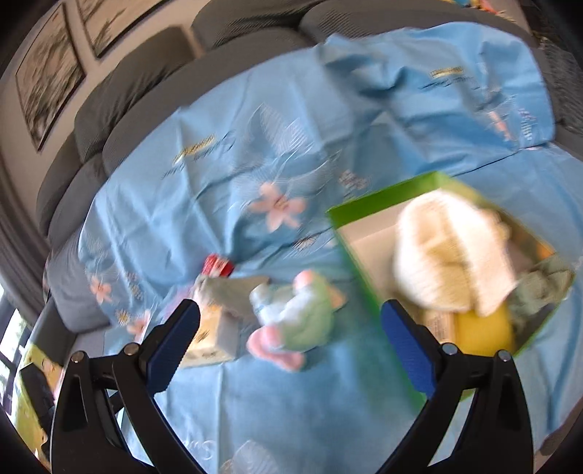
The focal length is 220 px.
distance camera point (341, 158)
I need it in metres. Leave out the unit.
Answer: 0.345
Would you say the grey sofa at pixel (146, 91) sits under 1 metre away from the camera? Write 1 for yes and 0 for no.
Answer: 1
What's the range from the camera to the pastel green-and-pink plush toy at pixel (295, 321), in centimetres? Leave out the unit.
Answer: 21.2
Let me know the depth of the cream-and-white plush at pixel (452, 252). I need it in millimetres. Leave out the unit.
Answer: 159
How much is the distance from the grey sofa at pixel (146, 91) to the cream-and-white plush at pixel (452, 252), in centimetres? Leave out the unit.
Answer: 80.2
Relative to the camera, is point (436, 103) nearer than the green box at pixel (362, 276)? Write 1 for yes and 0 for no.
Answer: 0
